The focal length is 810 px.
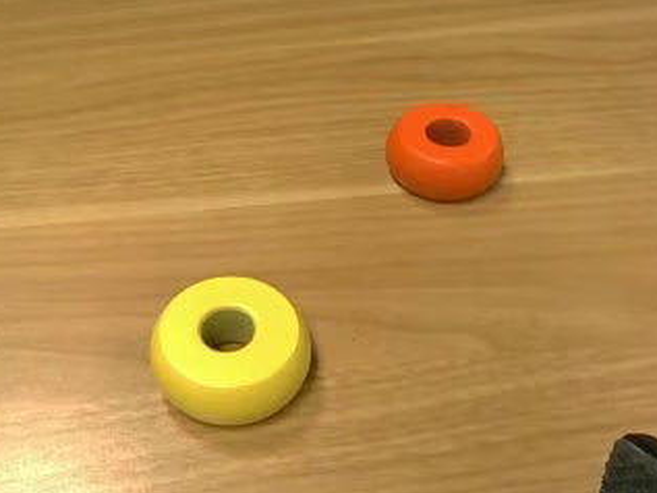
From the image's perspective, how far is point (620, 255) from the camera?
0.297 metres

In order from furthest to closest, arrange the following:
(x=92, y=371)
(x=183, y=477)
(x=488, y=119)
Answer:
(x=488, y=119)
(x=92, y=371)
(x=183, y=477)

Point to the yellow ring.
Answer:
[231,353]

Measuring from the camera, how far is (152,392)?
0.811ft

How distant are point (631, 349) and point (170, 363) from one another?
0.143m

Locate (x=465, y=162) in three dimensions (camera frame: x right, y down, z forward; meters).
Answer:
(0.048, -0.031, 0.302)

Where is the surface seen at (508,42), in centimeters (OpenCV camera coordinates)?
(8.4, -9.7, 39.4)

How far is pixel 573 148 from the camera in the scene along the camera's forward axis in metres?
0.339

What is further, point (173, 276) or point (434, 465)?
point (173, 276)

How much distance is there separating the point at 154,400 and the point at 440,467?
0.085 meters

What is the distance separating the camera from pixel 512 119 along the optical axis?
351 mm

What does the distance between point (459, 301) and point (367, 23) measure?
0.180 m

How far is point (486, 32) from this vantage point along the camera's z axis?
400 millimetres

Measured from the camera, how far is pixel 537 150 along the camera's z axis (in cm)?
33.7

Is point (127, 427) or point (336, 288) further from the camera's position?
point (336, 288)

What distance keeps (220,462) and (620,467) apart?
16.5 centimetres

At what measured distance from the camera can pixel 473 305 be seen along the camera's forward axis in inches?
10.97

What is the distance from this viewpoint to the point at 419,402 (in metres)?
0.250
